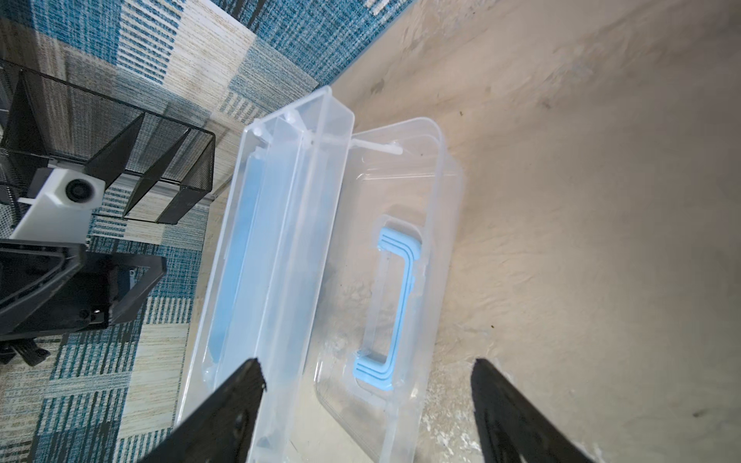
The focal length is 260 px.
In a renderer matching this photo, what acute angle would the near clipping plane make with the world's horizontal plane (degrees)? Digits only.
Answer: 46
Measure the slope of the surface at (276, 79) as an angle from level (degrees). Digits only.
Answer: 86
